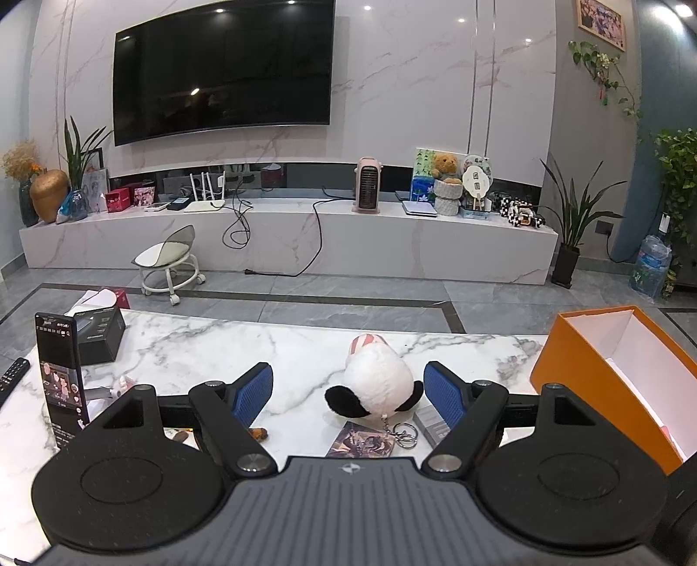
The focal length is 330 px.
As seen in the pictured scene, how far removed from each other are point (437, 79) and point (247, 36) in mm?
930

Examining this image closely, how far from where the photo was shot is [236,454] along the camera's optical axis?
0.06 metres

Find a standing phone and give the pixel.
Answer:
[58,375]

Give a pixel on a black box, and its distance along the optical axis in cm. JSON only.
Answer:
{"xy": [97, 335], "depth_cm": 38.2}

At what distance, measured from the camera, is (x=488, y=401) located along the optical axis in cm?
8.5

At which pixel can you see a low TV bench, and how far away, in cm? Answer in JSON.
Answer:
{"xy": [283, 239], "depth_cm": 144.6}

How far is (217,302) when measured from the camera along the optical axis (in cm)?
129.9

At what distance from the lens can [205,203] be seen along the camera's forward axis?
1.47m

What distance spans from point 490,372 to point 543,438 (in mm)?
415

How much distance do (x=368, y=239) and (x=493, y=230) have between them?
0.60 m

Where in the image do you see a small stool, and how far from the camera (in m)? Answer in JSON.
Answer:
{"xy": [167, 261], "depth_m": 1.203}

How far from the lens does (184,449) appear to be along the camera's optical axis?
0.06m

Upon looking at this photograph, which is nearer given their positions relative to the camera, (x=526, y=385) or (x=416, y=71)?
(x=526, y=385)

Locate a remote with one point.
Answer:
(11,377)

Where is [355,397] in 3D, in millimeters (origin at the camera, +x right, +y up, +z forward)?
(5, -112, 329)

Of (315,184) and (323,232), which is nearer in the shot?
(323,232)

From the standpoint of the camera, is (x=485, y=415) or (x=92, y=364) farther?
(x=92, y=364)

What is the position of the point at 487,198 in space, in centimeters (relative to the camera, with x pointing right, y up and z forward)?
(73.1, 49.1, 157.5)

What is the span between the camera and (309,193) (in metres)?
1.63

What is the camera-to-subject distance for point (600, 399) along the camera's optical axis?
0.27 metres

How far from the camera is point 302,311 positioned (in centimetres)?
127.8

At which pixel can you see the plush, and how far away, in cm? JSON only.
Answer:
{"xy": [377, 385], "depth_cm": 33.1}

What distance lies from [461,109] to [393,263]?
86.4 centimetres
